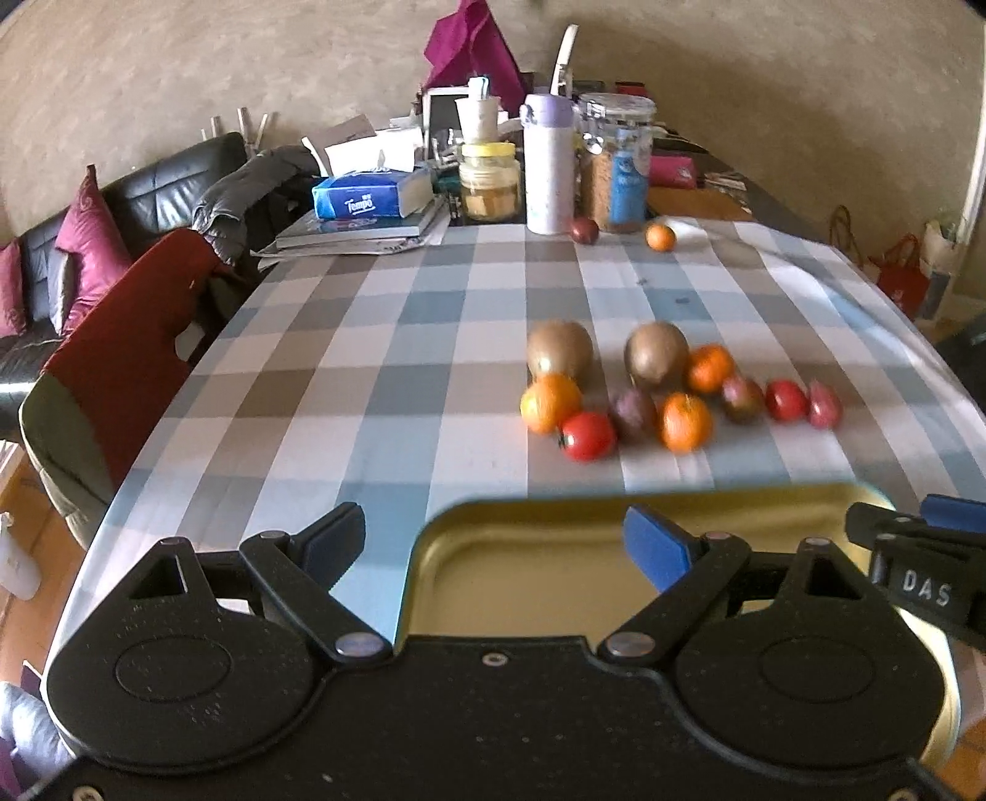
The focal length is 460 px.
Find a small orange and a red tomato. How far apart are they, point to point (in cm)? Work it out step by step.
Small orange: pixel (553, 398), depth ≈ 30.1 cm
Red tomato: pixel (586, 435), depth ≈ 29.1 cm
Gap in the image plane ≈ 3.1 cm
Depth gap = 30.1 − 29.1 = 1.0 cm
Straight-line distance = √(gap in the image plane² + depth gap²) = √(3.1² + 1.0²) = 3.3 cm
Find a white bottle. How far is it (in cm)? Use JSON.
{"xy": [546, 115], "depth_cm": 47.9}
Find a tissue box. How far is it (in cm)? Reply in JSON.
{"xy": [388, 193], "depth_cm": 59.0}
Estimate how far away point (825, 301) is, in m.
0.449
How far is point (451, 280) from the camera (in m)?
0.503
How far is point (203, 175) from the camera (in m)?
1.333
